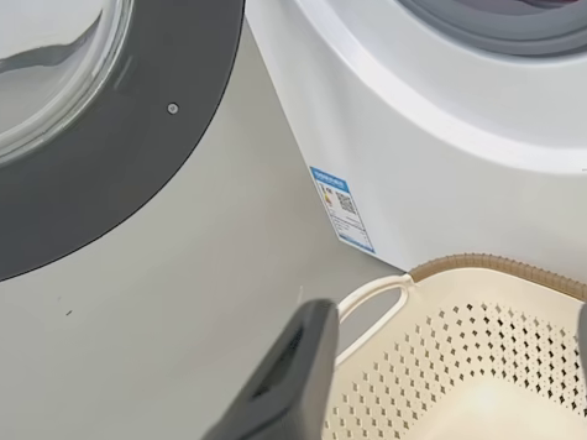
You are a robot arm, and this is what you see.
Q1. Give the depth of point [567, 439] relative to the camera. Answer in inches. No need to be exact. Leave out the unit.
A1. 18

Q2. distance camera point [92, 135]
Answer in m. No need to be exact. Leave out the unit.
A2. 0.52

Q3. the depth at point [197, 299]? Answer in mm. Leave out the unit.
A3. 819

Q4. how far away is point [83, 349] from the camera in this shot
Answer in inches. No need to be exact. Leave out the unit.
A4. 32

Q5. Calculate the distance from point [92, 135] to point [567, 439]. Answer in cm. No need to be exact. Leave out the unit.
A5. 46

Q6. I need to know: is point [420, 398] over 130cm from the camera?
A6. no

